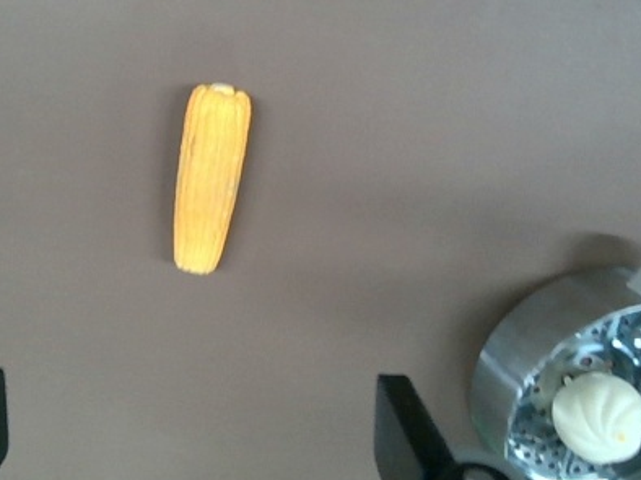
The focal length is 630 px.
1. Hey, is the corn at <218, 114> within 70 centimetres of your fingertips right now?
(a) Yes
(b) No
(a) Yes
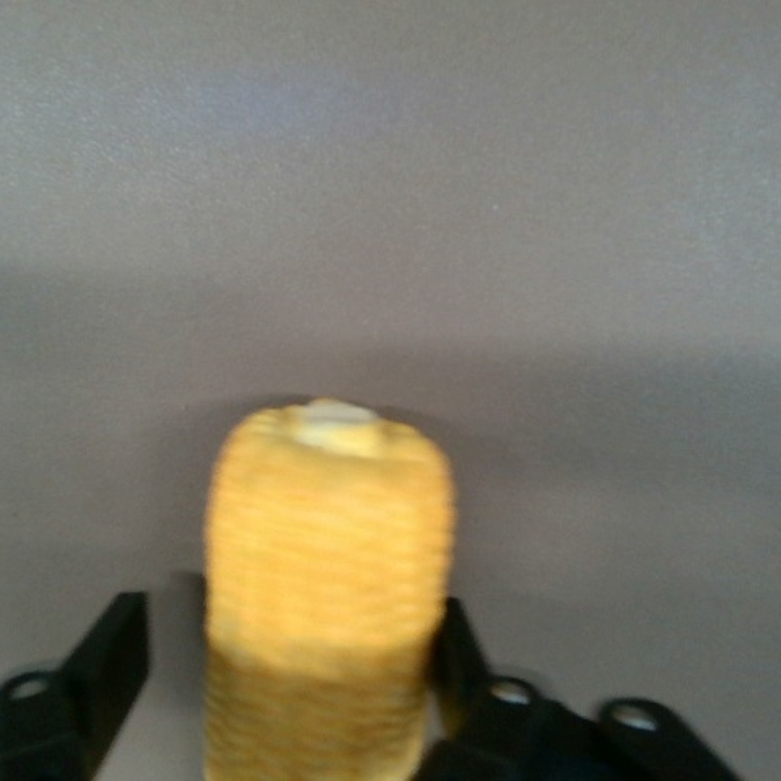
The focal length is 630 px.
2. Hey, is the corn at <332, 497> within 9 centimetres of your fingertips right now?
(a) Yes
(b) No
(a) Yes
